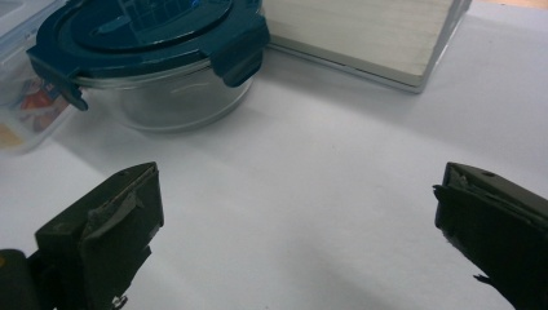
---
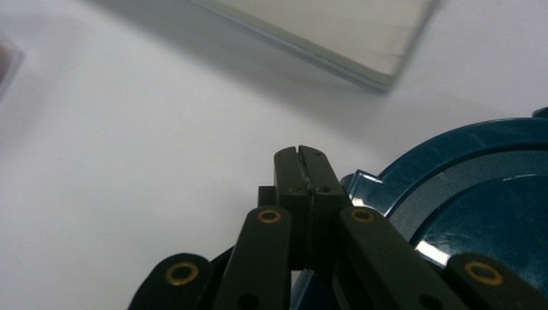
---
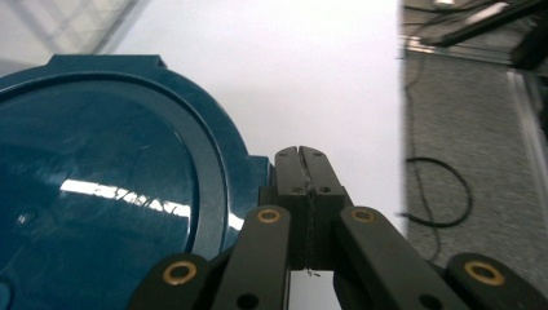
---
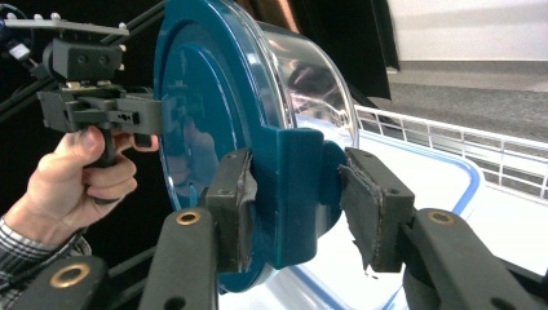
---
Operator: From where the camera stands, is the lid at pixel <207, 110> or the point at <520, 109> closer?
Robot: the lid at pixel <207, 110>
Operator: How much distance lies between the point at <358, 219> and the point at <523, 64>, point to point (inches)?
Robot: 71.0 inches
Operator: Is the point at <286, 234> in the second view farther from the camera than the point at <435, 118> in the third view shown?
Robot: no
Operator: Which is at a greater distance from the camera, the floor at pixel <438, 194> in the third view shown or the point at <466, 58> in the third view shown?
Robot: the point at <466, 58> in the third view shown
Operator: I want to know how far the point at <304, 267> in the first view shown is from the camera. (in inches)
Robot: 5.5 inches
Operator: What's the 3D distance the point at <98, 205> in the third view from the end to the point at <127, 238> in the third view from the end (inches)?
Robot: 1.2 inches
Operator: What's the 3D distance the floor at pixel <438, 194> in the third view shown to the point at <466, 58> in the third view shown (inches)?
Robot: 24.4 inches
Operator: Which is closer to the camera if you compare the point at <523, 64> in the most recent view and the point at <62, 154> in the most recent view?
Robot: the point at <62, 154> in the most recent view
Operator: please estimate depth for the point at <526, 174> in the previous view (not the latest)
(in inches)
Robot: 33.3 inches
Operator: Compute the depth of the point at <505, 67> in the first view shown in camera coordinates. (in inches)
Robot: 9.2 inches
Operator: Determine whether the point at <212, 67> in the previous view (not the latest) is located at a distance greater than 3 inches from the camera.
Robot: yes
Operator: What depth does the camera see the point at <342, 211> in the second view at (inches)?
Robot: 3.0 inches
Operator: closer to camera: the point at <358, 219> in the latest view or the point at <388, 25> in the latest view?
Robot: the point at <358, 219> in the latest view
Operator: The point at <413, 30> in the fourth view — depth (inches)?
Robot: 64.6 inches
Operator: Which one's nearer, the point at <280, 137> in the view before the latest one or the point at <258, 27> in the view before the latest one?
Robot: the point at <280, 137> in the view before the latest one
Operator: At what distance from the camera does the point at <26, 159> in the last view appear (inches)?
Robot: 38.6 inches
